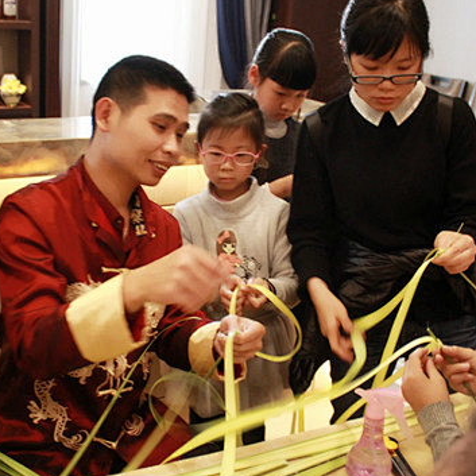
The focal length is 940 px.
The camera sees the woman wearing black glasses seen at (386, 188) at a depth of 1.96 m.
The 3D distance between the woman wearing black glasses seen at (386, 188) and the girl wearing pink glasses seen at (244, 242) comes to 0.38 m.
